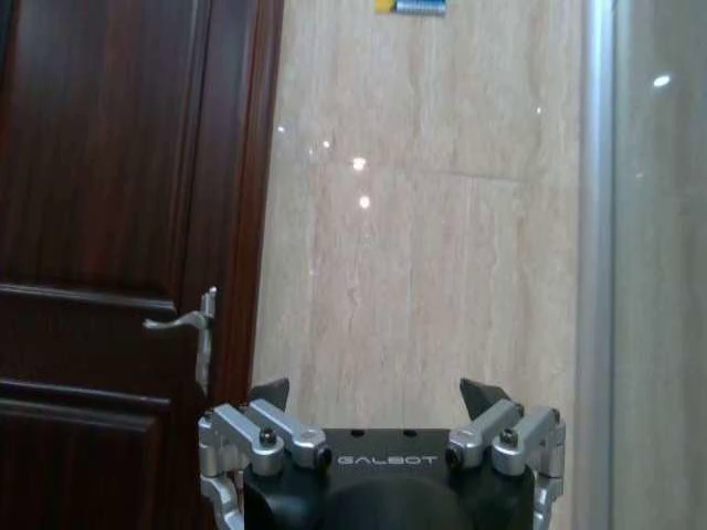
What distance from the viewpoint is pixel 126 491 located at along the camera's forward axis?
26.00 inches

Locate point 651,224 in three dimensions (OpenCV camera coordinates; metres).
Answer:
(0.438, -0.052, 0.531)

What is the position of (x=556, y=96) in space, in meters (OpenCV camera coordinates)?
(0.328, -0.216, 0.589)

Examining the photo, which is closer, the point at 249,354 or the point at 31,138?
the point at 249,354

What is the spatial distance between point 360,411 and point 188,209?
0.45m

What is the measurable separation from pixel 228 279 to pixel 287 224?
116 mm

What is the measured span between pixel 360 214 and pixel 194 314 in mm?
324

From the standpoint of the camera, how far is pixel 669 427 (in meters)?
0.51

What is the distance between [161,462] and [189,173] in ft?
1.36

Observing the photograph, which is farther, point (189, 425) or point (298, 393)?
point (189, 425)

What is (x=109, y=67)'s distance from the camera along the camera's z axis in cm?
73.8

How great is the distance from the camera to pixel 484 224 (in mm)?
576

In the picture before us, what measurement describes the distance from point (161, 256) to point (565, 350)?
28.56 inches

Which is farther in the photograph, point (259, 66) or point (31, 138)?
point (31, 138)

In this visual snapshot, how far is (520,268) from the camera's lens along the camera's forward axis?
567 millimetres

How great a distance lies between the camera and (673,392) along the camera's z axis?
0.52 metres

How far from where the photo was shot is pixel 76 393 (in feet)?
2.23

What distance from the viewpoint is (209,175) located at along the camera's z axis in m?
0.71

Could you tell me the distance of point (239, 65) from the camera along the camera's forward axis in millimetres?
725

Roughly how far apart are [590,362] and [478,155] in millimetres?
289

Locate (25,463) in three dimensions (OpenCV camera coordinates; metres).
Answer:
(-0.623, 0.271, 0.673)
